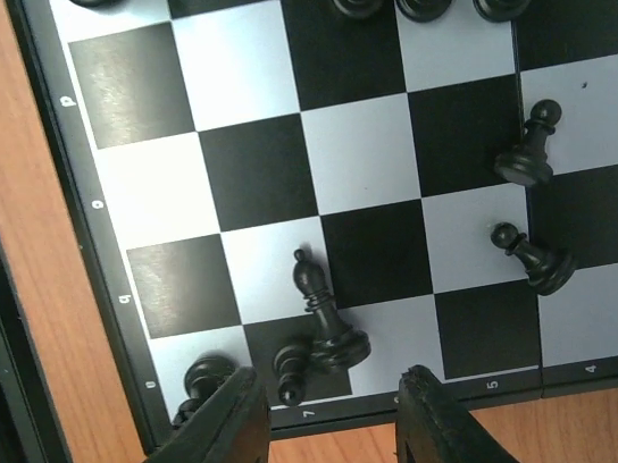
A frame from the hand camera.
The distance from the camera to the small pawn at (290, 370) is 5.5 inches.
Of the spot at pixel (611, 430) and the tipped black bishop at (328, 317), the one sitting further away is the spot at pixel (611, 430).
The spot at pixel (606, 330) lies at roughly 5.5 inches from the camera.
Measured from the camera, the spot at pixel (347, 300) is 5.6 inches away.
